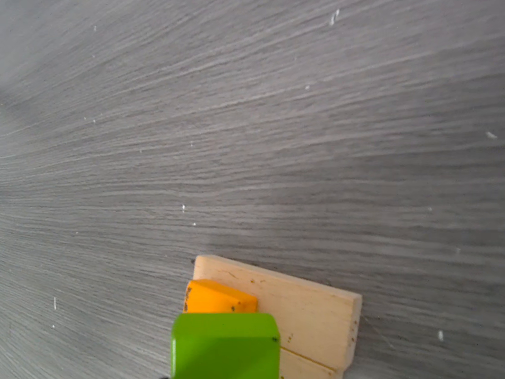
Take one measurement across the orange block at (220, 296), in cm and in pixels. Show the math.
Actual size ≈ 2.9 cm
Edges: (185, 296), (254, 296)
Size in the image = 254 − 185 = 69 px
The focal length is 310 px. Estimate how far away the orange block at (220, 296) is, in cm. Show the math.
Depth = focal length × actual size ÷ size in the image = 310 × 2.9 ÷ 69 = 13.0 cm
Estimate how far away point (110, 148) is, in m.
0.218
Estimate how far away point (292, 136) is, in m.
0.136
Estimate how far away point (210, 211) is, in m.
0.160
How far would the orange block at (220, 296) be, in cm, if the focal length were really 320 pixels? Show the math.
Depth = focal length × actual size ÷ size in the image = 320 × 2.9 ÷ 69 = 13.4 cm
